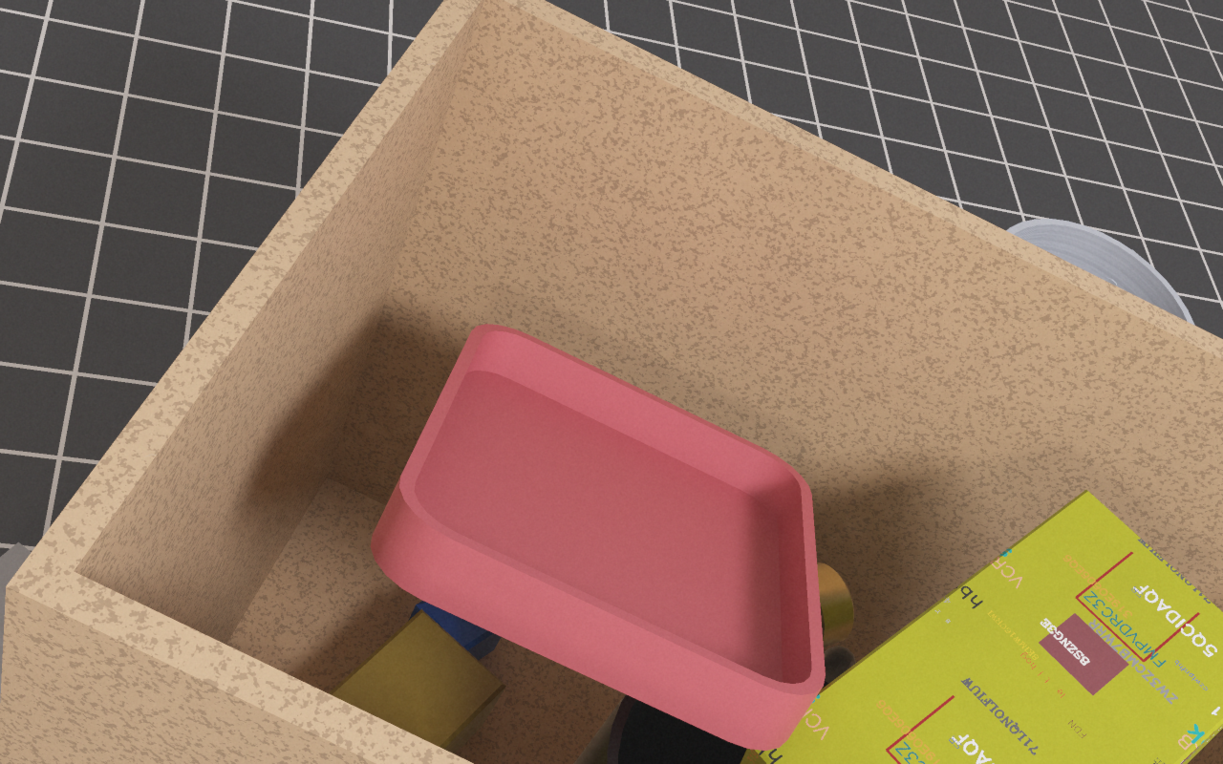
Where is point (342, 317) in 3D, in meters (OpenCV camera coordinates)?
(-0.069, -0.017, 0.394)

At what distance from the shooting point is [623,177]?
39.8cm

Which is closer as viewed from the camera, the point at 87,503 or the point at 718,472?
the point at 87,503

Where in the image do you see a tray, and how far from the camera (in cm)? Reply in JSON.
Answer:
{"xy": [613, 536], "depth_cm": 35.6}

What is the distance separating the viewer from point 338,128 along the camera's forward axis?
2.101 feet

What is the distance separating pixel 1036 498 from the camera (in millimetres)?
431

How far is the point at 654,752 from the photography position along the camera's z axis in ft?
1.535

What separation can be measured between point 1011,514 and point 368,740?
248 mm

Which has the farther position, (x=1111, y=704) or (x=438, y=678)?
(x=438, y=678)

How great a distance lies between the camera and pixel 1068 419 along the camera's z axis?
1.336 feet

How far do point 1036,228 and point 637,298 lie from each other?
0.237 m

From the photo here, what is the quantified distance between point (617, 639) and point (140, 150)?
37.6cm

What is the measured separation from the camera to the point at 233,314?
28.8 centimetres

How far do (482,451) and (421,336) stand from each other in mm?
111

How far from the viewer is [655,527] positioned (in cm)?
36.9

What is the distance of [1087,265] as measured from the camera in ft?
2.019

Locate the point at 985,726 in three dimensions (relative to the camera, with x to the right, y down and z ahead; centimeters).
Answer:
(8.1, 7.5, 33.1)
